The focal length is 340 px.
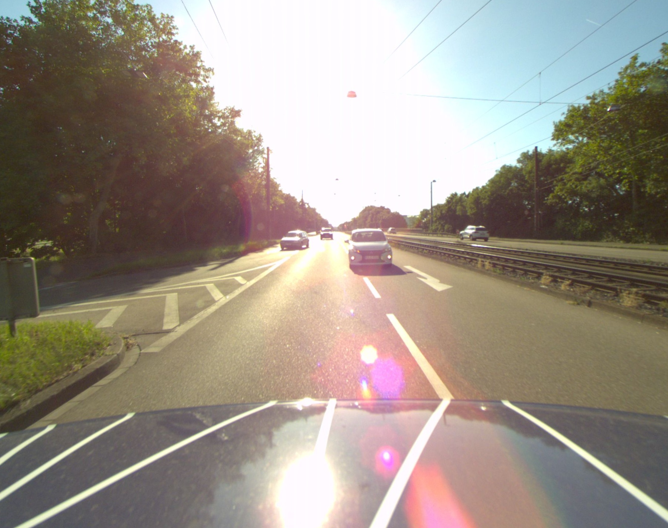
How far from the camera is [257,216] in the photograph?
171 feet

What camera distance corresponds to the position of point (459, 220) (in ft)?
211

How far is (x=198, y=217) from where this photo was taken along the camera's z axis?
34.6 metres

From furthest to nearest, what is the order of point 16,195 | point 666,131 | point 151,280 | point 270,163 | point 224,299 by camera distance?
point 270,163, point 666,131, point 16,195, point 151,280, point 224,299

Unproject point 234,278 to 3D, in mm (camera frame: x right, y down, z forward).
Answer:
(-3610, 481, 12182)

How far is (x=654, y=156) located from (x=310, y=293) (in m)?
32.6

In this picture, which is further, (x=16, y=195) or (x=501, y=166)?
(x=501, y=166)

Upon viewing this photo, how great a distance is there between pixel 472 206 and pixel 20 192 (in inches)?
2129

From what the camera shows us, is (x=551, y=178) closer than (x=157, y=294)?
No

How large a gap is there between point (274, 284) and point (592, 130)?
3300 cm

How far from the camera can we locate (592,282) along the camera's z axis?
967 cm

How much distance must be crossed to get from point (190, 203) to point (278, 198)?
57.1ft

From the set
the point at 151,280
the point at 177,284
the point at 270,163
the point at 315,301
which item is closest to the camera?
the point at 315,301

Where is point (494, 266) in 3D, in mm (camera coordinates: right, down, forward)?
(5961, 73, 12608)

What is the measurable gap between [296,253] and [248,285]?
1267 cm

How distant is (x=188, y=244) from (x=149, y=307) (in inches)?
1037

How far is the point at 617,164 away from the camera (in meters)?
28.9

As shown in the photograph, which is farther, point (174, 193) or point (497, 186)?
point (497, 186)

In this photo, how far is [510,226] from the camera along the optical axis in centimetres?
4713

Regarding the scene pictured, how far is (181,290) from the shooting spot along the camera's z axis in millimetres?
10110

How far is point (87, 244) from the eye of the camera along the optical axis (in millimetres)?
20315

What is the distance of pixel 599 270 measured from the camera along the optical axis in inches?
452

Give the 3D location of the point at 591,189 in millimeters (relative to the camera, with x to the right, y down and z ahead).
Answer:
(29542, -8567, 38157)
